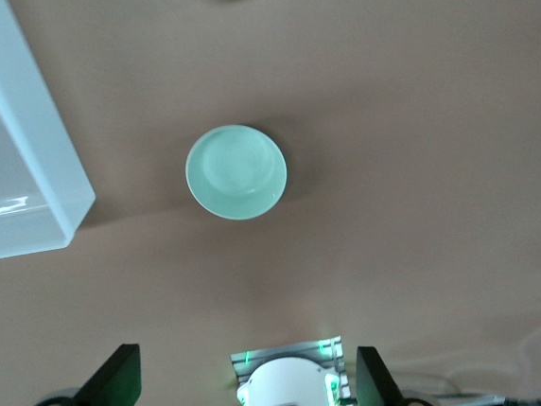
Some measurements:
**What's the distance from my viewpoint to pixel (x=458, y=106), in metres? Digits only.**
0.45

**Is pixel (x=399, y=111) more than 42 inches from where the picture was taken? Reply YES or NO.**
NO

